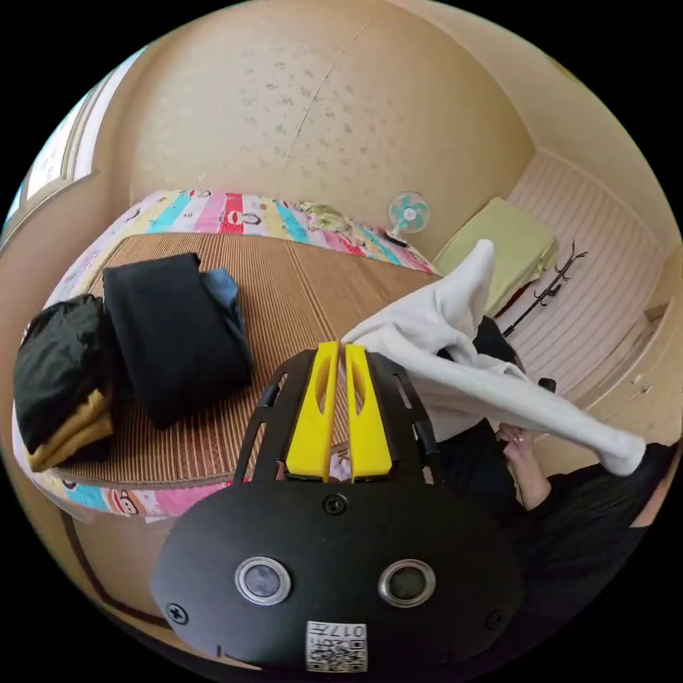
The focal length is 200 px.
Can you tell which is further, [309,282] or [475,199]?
[475,199]

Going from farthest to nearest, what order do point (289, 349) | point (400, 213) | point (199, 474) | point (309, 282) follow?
point (400, 213)
point (309, 282)
point (289, 349)
point (199, 474)

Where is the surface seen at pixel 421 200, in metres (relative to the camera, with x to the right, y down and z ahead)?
(0.605, -1.184, 1.278)

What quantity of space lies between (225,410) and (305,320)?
299 millimetres

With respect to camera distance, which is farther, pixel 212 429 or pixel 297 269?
pixel 297 269

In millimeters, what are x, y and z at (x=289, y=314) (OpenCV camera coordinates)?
(-146, -92, 505)

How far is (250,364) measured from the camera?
1.070 feet

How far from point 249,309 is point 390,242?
55.16 inches

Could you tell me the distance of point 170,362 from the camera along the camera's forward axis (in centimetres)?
21.2

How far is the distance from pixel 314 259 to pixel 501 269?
1976 mm

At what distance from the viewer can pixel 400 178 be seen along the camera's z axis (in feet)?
4.319

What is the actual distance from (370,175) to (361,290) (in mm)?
1294

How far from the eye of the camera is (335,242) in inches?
39.34

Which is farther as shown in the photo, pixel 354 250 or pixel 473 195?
pixel 473 195

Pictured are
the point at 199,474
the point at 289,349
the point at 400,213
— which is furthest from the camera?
the point at 400,213

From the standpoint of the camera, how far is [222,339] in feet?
0.934

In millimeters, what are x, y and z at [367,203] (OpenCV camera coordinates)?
(186, -1248, 1445)

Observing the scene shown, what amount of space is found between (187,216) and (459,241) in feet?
8.132

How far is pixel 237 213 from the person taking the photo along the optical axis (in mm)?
829

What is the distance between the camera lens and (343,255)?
90.8cm

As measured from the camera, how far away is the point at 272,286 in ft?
1.820

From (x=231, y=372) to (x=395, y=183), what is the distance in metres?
1.913

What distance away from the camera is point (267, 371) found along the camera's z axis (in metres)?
0.377
